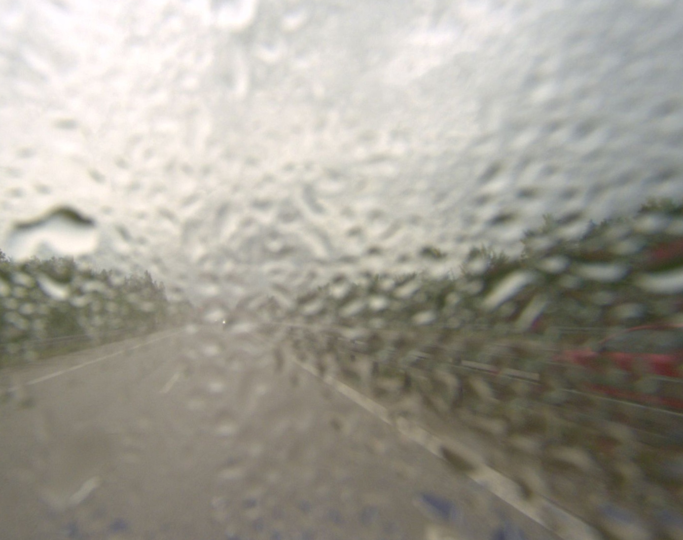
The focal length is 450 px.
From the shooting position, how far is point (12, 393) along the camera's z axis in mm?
8627

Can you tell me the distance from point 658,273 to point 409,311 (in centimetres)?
2675

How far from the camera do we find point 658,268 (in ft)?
79.4

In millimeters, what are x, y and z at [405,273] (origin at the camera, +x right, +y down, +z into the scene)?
(6002, 545, 50973)

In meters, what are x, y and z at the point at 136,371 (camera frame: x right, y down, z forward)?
(-6.12, 3.01, 12.21)

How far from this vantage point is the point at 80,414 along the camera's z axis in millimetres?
6700

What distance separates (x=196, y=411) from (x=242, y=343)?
415 centimetres

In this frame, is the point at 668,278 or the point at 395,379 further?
the point at 668,278

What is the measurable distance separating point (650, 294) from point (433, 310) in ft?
66.9

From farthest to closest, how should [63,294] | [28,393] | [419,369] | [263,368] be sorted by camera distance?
[63,294] > [263,368] > [28,393] > [419,369]

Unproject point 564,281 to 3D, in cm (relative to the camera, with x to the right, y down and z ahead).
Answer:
(1210, 92, 3004)

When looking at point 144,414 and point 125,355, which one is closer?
point 144,414

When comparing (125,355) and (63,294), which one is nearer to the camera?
(125,355)

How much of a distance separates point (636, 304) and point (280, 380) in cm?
2137

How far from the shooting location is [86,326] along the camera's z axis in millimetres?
29750

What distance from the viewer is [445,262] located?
4461cm

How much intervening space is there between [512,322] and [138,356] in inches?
1011

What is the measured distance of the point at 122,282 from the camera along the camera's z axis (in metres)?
46.0

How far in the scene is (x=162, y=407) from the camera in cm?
756

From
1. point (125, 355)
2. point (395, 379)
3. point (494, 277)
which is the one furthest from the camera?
point (494, 277)

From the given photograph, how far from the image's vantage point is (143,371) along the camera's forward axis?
12431mm

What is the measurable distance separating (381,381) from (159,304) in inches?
2710

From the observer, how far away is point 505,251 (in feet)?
122
